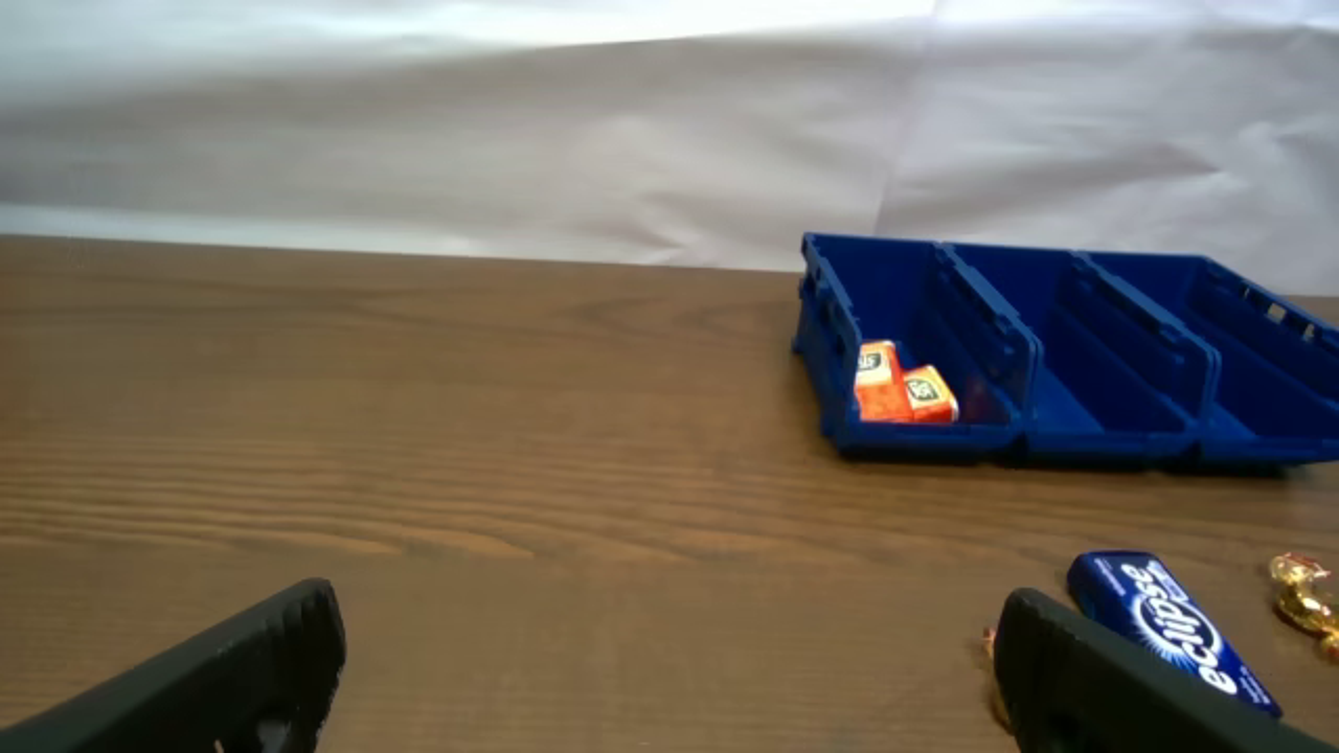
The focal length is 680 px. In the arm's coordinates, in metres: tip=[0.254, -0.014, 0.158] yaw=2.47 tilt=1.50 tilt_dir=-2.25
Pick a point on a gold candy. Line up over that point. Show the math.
Gold candy: at (1302, 592)
Going straight down, the gripper lands: below the picture
Gap right in the picture ≈ 0.300 m
Gap up in the picture ≈ 0.169 m
Picture right, in the arm's axes = (cos(yaw), sin(yaw)) = (cos(2.47), sin(2.47)) = (-0.783, 0.622)
Picture up, in the arm's axes = (-sin(yaw), cos(yaw)) = (-0.622, -0.783)
Move = gap right × picture right + gap up × picture up = 0.300 × (-0.783, 0.622) + 0.169 × (-0.622, -0.783) = (-0.340, 0.054) m
Target = tip + move = (0.254, -0.014) + (-0.340, 0.054) = (-0.086, 0.040) m
Distance to move = √((-0.340)² + 0.054²) = 0.344 m
Lined up to begin with (within 0.02 m)? 0.344 ≥ 0.02, so no
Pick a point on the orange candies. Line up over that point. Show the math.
Orange candies: at (898, 392)
Going straight down, the gripper lands: below the picture
Gap right in the picture ≈ 0.133 m
Gap up in the picture ≈ 0.277 m
Picture right, in the arm's axes = (cos(yaw), sin(yaw)) = (cos(2.47), sin(2.47)) = (-0.783, 0.622)
Picture up, in the arm's axes = (-sin(yaw), cos(yaw)) = (-0.622, -0.783)
Move = gap right × picture right + gap up × picture up = 0.133 × (-0.783, 0.622) + 0.277 × (-0.622, -0.783) = (-0.276, -0.134) m
Target = tip + move = (0.254, -0.014) + (-0.276, -0.134) = (-0.022, -0.148) m
Distance to move = √((-0.276)² + (-0.134)²) = 0.307 m
Lined up to begin with (within 0.02 m)? 0.307 ≥ 0.02, so no
